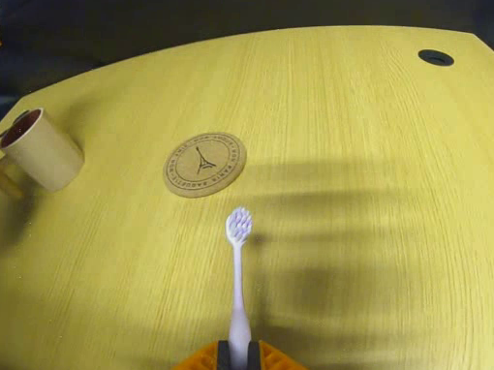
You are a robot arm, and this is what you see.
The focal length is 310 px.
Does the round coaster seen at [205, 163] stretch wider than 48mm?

Yep.

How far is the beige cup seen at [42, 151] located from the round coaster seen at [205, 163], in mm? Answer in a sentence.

The direct distance between the beige cup seen at [42, 151] and the round coaster seen at [205, 163] works out to 206mm.

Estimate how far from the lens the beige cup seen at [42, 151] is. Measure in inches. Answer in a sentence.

From the viewpoint of this photo, the beige cup seen at [42, 151] is 13.0in away.

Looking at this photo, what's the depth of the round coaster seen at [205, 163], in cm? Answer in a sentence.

The round coaster seen at [205, 163] is at a depth of 32.5cm.

